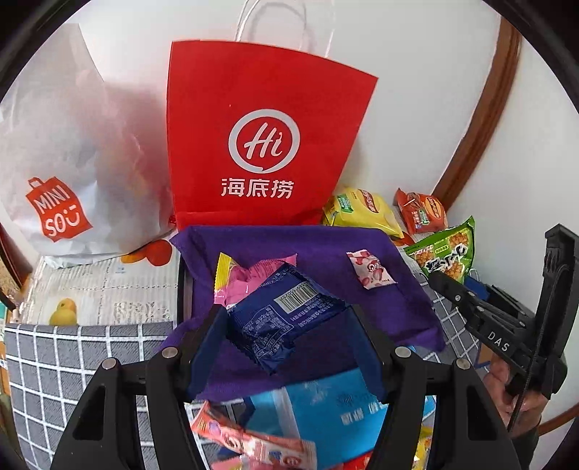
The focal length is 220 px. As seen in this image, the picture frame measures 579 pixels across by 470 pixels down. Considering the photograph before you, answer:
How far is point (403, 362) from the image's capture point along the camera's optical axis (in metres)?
0.064

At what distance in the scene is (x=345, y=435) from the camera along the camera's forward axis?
13.2 cm

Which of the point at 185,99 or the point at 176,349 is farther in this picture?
the point at 185,99

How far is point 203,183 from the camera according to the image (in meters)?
0.255

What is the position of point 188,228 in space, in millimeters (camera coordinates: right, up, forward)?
(-126, 30, 270)

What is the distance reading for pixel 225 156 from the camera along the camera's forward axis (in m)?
0.237

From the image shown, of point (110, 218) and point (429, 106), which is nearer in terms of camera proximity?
point (110, 218)

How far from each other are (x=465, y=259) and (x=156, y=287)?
34.1cm

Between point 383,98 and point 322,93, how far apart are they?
0.218m

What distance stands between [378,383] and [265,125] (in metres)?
0.248

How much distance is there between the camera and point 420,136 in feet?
1.309

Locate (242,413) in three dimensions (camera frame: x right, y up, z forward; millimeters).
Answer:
(-43, -160, 175)

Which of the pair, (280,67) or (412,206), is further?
(412,206)

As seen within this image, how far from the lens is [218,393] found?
0.519ft

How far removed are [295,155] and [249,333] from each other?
0.220 m

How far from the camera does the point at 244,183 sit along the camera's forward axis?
0.889 feet

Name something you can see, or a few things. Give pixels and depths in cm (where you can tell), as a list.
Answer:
- dark blue snack packet (289,318): 11.2 cm
- white Miniso bag (61,162)
- purple cloth-lined tray (325,242): 34.5 cm
- pink packet (250,278): 21.1 cm
- red stick packet (253,441): 12.4 cm
- light blue packet (344,408): 14.8 cm

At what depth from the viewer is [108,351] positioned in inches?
6.54
